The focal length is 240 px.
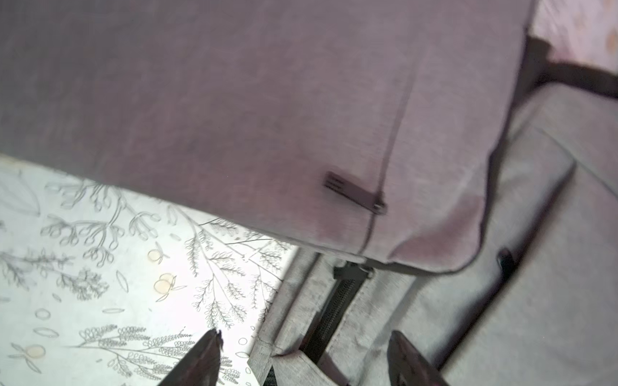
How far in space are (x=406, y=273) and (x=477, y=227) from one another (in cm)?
5.0

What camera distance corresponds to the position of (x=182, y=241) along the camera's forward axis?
0.484 feet

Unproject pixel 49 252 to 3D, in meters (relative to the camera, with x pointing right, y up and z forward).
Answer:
(-0.138, -0.030, 0.127)

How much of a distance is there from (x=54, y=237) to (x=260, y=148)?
0.120 m

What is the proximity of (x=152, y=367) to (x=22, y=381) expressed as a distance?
2.55 inches

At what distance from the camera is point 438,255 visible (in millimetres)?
140

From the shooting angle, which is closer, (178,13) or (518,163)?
(178,13)

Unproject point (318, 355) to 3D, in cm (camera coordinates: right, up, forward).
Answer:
(0.7, -10.6, 16.6)

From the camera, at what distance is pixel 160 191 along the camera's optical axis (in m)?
0.103

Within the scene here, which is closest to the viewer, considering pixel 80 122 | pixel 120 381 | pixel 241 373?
pixel 80 122

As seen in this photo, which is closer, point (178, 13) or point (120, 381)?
point (178, 13)

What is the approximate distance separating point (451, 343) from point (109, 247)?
0.789 feet

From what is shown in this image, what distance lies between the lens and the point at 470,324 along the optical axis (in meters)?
0.182

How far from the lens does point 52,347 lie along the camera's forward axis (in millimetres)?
136

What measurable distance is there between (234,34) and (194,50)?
0.018 m

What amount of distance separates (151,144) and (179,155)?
0.011 m

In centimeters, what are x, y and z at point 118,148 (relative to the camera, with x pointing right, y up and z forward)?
(-7.7, 1.7, 9.8)

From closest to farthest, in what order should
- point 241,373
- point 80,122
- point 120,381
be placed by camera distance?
point 80,122, point 120,381, point 241,373

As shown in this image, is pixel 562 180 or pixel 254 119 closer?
pixel 254 119

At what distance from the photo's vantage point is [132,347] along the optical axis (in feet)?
0.493

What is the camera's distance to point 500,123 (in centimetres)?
14.9

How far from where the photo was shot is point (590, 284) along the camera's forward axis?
0.177 meters

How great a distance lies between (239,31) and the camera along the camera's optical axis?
0.106m
